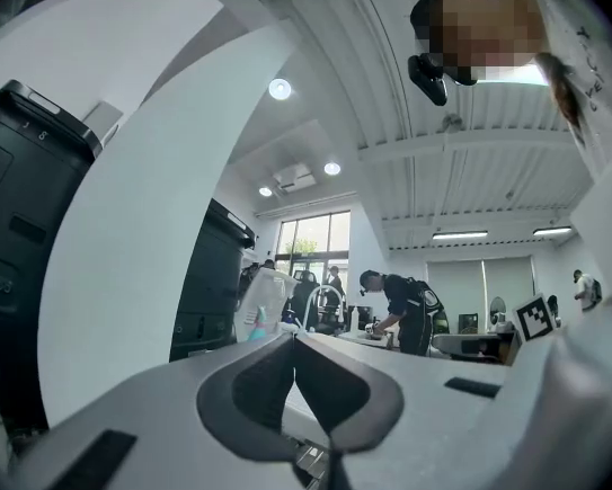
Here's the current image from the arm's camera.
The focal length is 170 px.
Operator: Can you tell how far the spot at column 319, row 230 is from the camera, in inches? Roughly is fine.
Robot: I'd say 250 inches.
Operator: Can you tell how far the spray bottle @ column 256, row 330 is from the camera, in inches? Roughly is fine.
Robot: I'd say 20 inches.
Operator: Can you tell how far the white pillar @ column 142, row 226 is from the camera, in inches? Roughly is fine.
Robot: I'd say 8 inches.
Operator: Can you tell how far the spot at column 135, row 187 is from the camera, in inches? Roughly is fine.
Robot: I'd say 7 inches.
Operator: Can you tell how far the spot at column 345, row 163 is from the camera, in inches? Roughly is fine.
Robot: I'd say 78 inches.
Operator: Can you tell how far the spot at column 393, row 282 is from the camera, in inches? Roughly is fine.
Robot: I'd say 59 inches.
